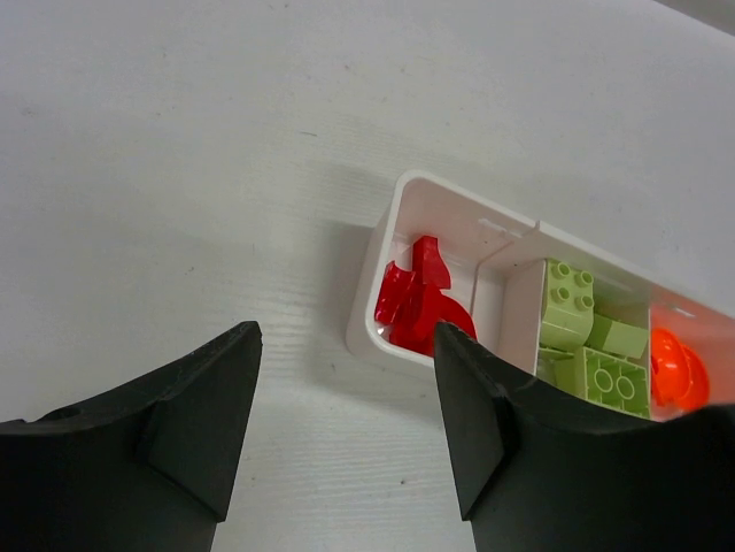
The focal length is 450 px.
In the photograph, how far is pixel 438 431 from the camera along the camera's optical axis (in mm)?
263

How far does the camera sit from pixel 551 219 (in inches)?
13.56

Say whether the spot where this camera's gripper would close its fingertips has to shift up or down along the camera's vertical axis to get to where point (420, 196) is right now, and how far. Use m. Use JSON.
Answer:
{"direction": "up", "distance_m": 0.064}

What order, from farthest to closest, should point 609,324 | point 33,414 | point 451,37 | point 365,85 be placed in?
point 451,37 > point 365,85 > point 609,324 > point 33,414

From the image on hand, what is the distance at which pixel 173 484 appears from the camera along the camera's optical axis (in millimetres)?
82

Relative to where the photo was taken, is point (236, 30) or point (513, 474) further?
point (236, 30)

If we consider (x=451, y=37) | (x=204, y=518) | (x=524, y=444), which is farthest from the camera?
(x=451, y=37)

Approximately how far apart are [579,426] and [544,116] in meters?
0.369

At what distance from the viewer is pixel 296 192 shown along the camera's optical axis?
0.896 ft

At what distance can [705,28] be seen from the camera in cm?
52.1

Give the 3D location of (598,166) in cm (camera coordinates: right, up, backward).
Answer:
(19.6, 10.0, -38.3)

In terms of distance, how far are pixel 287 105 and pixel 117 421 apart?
0.849 feet

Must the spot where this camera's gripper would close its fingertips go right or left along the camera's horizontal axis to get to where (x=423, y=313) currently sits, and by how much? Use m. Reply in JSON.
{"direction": "right", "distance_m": 0.035}

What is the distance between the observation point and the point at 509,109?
36.2 cm

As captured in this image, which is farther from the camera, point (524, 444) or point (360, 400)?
point (360, 400)

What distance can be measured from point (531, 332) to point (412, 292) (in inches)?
2.86

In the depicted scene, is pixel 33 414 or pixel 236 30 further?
pixel 236 30

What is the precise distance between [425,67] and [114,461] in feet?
1.135

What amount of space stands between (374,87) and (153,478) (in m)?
0.300

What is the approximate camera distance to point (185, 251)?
24.0 centimetres

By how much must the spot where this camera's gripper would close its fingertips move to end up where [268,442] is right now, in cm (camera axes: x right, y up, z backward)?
(-4.6, -6.5, -7.9)

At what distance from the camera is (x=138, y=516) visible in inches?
2.79

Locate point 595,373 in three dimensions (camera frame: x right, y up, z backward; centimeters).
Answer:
(12.7, -5.1, -25.3)

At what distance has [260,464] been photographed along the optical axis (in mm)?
224

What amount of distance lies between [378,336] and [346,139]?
154mm

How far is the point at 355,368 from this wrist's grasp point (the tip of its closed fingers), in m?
0.111

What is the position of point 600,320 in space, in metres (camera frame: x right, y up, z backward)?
(0.142, -0.023, -0.276)
